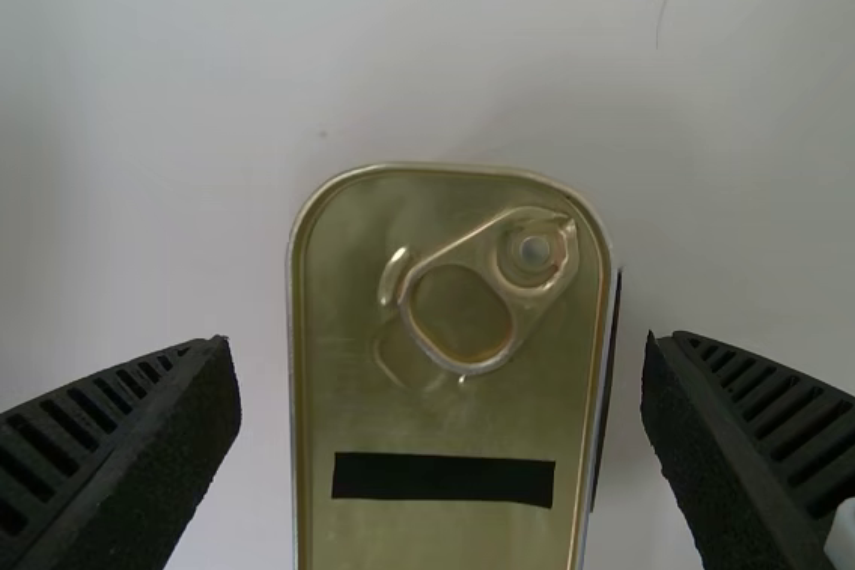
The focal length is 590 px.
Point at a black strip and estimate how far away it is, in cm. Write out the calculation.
Location: (366, 476)
Edges: (335, 475), (553, 484)
Apparent span = √((553 − 335)² + (484 − 475)²) = 218 px
Real span ≈ 4.2 cm
Depth = focal length × real span ÷ apparent span = 590 × 4.2 ÷ 218 = 11.4 cm
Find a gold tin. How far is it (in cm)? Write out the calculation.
Location: (453, 291)
Edges: (292, 415), (602, 415)
Apparent span = 602 − 292 = 310 px
Real span ≈ 5.9 cm
Depth = focal length × real span ÷ apparent span = 590 × 5.9 ÷ 310 = 11.2 cm
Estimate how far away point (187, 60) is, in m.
0.14
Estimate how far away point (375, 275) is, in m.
0.11
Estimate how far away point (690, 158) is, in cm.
14.1
